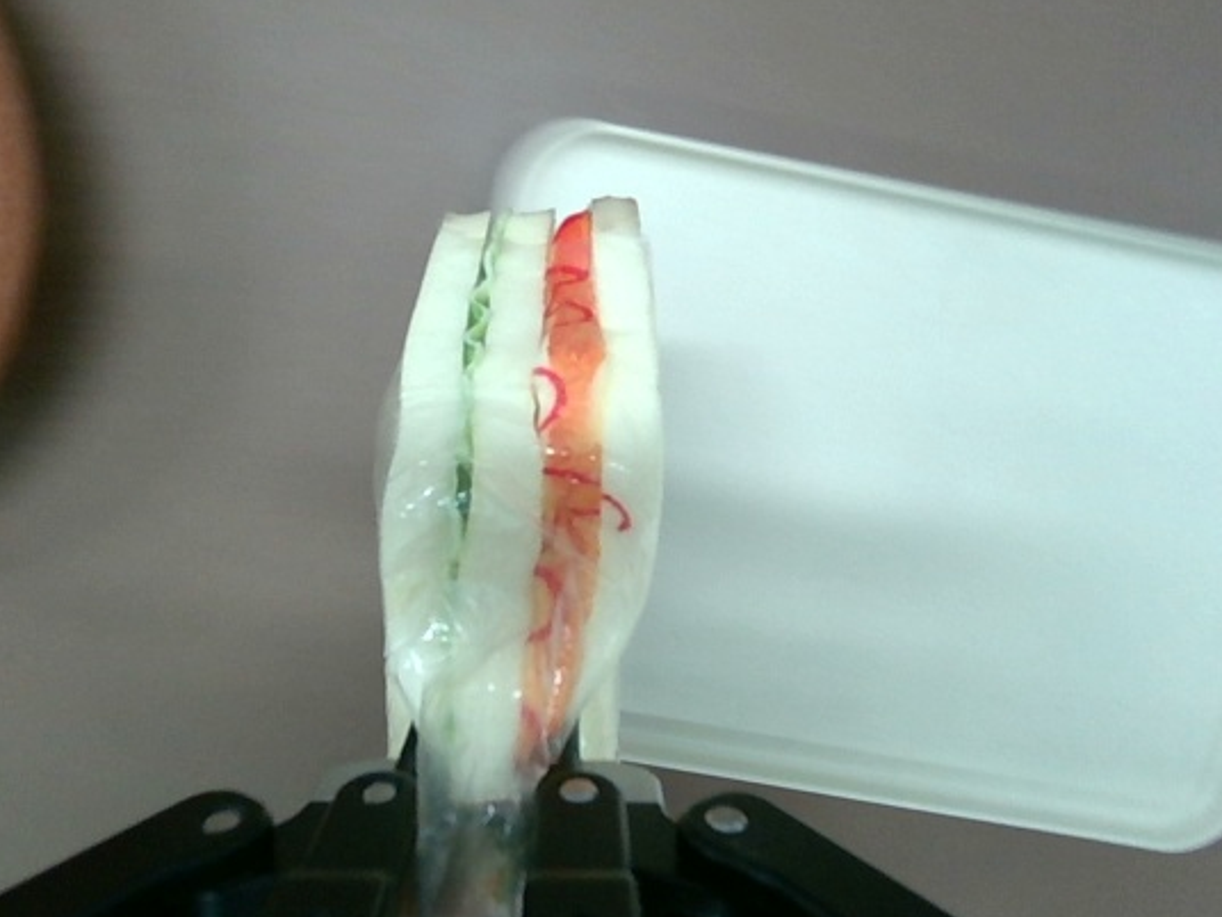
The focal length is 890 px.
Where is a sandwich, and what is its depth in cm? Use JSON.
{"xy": [520, 496], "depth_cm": 12.9}
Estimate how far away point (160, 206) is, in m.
0.360
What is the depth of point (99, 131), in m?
0.355
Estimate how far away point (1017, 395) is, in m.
0.374
